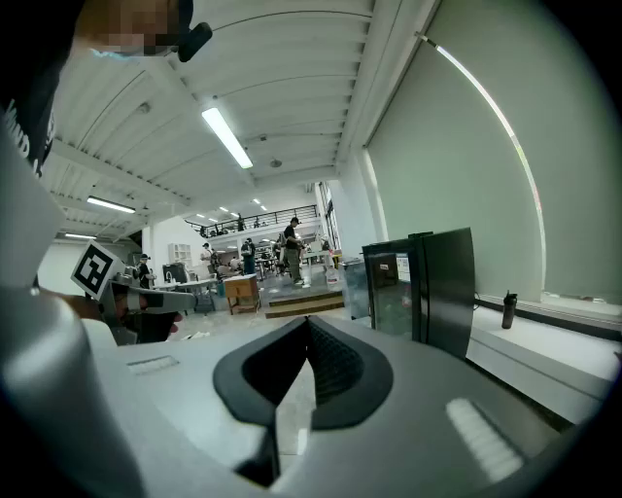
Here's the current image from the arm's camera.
Compute the depth of the spot at pixel [306, 283] in camera coordinates. (in metres) A rough figure will do. Format: JSON

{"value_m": 3.7}

How far back from the lens is the spot at pixel [418, 183]? (in metres) A rough figure will do. Format: JSON

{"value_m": 1.2}

What's the camera's distance to the spot at pixel [197, 163]? (in metres) A rough figure will do. Format: JSON

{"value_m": 2.0}

